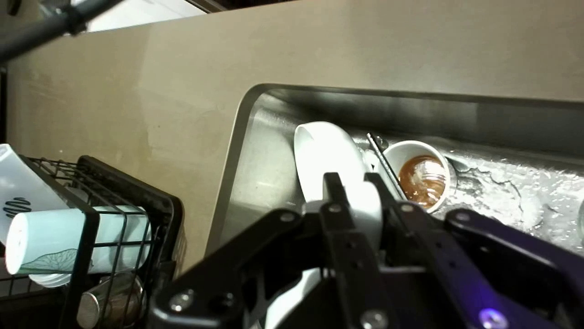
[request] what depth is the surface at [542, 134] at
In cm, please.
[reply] 29.7 cm
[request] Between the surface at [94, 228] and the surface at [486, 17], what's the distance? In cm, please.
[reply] 41.2 cm
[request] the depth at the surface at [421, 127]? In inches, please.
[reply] 15.8 in
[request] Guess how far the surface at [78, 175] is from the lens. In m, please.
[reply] 0.622 m
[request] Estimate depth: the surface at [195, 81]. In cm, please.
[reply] 47.1 cm
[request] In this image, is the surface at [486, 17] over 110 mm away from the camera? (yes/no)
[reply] yes
